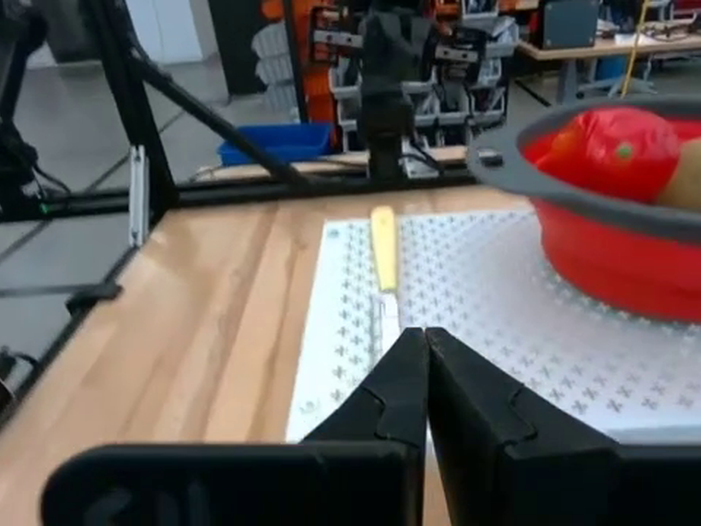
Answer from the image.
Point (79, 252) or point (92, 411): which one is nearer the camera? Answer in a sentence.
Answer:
Between point (79, 252) and point (92, 411), the lens is nearest to point (92, 411).
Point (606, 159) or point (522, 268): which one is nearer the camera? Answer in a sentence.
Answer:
Between point (606, 159) and point (522, 268), the lens is nearest to point (606, 159).
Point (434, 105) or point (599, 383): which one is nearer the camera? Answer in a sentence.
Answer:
Between point (434, 105) and point (599, 383), the lens is nearest to point (599, 383).
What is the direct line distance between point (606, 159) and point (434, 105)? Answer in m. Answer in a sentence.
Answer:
The distance from point (606, 159) to point (434, 105) is 2.213 meters.
